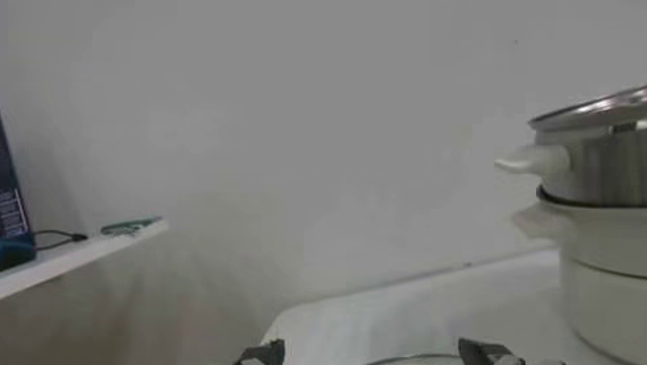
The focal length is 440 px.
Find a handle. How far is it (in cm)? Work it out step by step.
Location: (538, 160)
Edges: (495, 161), (569, 161)
Apparent span = 569 − 495 = 74 px
True span ≈ 6.5 cm
Depth = focal length × true span / apparent span = 440 × 6.5 / 74 = 38.6 cm
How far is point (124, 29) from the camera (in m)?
0.71
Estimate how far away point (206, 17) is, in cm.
68.7
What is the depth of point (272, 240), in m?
0.77
